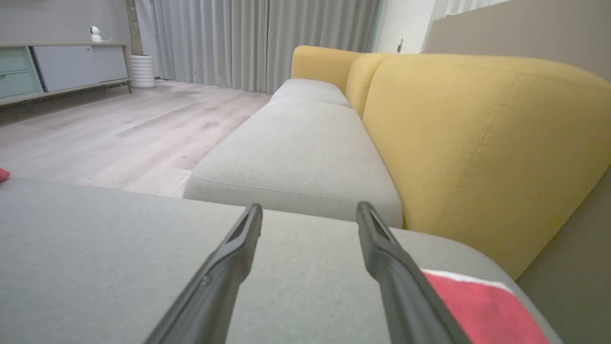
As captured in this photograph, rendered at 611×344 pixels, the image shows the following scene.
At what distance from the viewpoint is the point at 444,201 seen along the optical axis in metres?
0.51

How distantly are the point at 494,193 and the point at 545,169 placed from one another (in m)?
0.09

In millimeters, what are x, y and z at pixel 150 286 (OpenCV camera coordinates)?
(-168, 103, 250)

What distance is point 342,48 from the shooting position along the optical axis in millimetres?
3172

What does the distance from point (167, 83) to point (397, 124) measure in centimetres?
361.5

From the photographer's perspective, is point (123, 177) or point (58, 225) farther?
point (123, 177)

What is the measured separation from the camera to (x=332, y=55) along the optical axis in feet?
8.13

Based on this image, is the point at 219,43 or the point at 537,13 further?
the point at 219,43

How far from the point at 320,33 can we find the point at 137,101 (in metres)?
2.37

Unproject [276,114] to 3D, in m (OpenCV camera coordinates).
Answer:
(-0.126, -0.330, 1.010)

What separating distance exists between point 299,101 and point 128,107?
1772mm

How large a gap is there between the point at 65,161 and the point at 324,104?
141.1 centimetres

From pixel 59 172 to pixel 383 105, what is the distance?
1558 mm

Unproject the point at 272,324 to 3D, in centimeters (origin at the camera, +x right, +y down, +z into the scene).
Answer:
(-3.3, 13.4, 23.4)

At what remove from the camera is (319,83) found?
215.9 cm

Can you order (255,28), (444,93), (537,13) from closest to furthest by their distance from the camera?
(444,93)
(537,13)
(255,28)

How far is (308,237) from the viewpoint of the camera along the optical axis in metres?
0.36

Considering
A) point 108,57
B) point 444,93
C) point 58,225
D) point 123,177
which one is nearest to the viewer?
point 58,225

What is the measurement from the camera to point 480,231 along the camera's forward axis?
506 mm

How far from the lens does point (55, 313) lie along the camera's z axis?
21.1 centimetres

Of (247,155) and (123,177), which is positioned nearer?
(247,155)

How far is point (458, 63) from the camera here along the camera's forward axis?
0.58 meters

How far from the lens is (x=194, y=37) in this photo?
320.1cm
